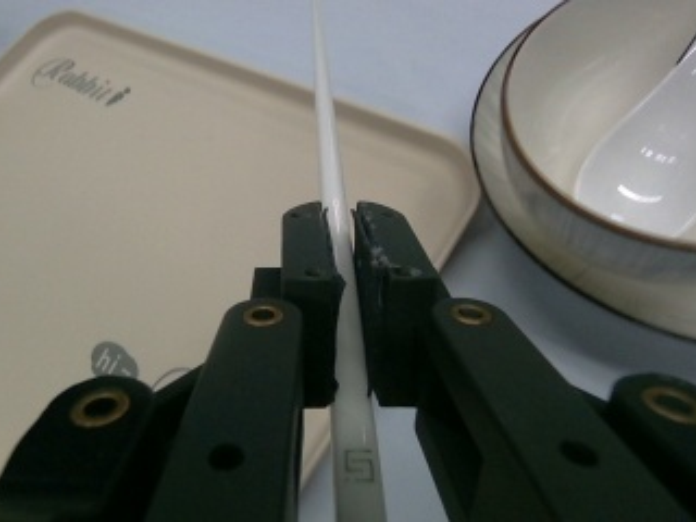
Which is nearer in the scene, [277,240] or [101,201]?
[277,240]

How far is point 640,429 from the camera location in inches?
2.41

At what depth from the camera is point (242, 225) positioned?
0.795ft

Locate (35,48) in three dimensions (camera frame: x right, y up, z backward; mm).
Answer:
(-255, 174, -364)

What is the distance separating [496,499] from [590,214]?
0.10m

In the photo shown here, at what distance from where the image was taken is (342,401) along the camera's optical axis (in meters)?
0.09

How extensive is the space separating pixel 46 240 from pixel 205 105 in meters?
0.13

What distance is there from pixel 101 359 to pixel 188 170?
0.12 meters

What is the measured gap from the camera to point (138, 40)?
332 millimetres

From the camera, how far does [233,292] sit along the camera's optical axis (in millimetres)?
225

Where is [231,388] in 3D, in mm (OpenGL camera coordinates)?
(-15, -17, -61)

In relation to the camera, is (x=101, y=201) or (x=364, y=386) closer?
(x=364, y=386)

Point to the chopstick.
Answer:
(331, 172)

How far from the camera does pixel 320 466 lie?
18.2 cm

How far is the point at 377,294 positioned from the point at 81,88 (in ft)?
1.12

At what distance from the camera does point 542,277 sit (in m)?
0.20

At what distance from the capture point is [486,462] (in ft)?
0.20

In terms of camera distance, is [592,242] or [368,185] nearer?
[592,242]
